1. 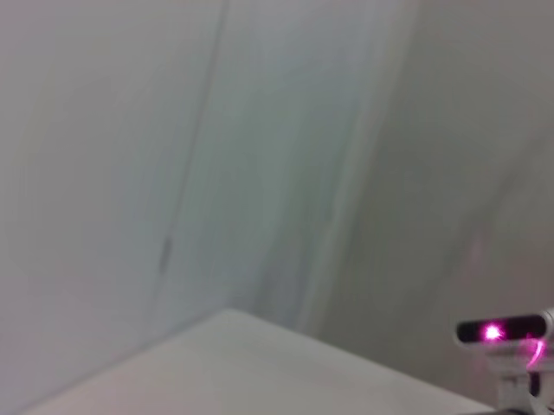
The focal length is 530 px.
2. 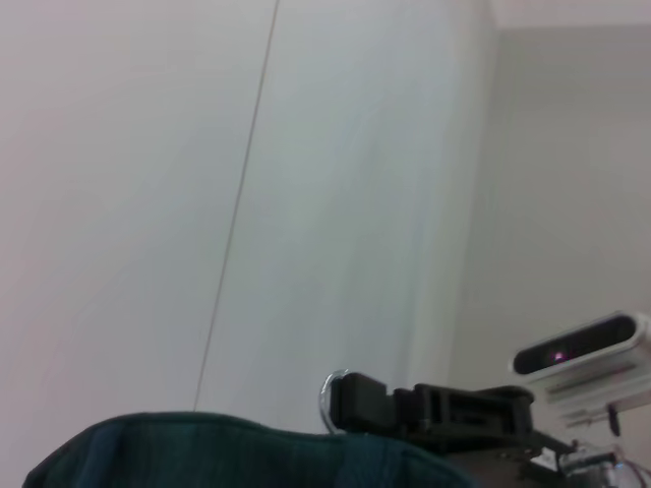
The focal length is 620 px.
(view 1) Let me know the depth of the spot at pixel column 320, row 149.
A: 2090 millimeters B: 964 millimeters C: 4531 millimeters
B: 964 millimeters
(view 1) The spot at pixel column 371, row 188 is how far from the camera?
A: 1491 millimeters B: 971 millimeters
A: 1491 millimeters
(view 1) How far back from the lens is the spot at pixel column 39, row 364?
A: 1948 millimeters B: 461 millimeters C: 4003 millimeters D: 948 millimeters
B: 461 millimeters
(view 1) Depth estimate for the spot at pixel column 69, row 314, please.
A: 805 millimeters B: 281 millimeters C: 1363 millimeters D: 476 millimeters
D: 476 millimeters
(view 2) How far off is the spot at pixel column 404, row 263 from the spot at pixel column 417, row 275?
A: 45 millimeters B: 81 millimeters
B: 81 millimeters
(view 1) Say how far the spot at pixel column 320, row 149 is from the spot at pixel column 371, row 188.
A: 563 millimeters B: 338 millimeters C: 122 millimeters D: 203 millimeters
A: 563 millimeters
